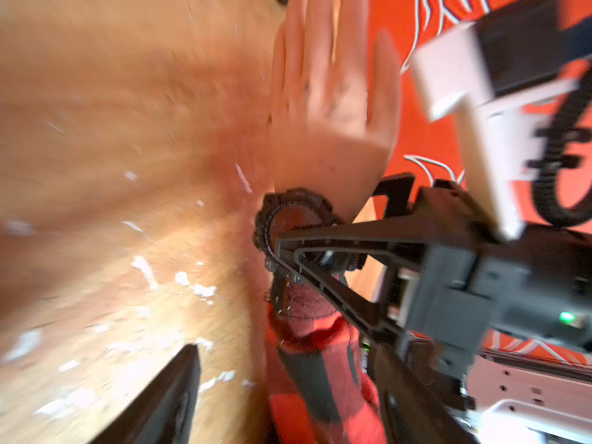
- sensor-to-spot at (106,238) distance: 125 millimetres
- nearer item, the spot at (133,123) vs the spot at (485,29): the spot at (485,29)
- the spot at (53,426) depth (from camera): 106 millimetres
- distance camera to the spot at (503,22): 107 millimetres
